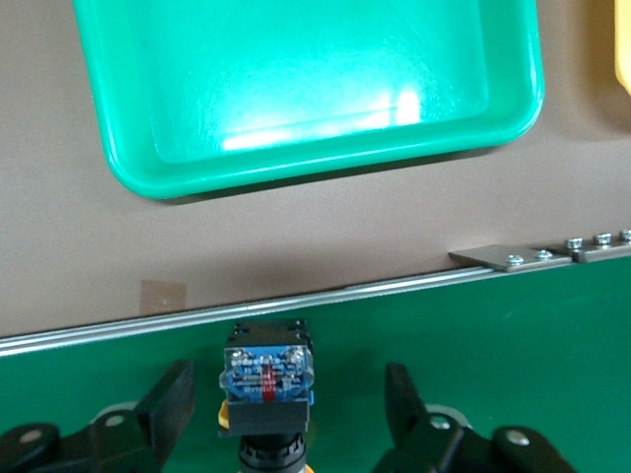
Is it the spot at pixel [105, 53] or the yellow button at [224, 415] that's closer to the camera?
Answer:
the yellow button at [224, 415]
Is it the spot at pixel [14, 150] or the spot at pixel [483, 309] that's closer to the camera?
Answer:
the spot at pixel [483, 309]
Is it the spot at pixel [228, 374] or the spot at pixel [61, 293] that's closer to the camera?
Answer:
the spot at pixel [228, 374]
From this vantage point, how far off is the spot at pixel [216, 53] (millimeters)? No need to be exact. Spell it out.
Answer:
two hundred thirty-three millimetres
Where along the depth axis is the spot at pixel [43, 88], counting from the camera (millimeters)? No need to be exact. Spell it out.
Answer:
two hundred thirty-three millimetres
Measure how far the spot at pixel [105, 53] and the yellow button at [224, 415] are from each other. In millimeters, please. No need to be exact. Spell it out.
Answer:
two hundred three millimetres
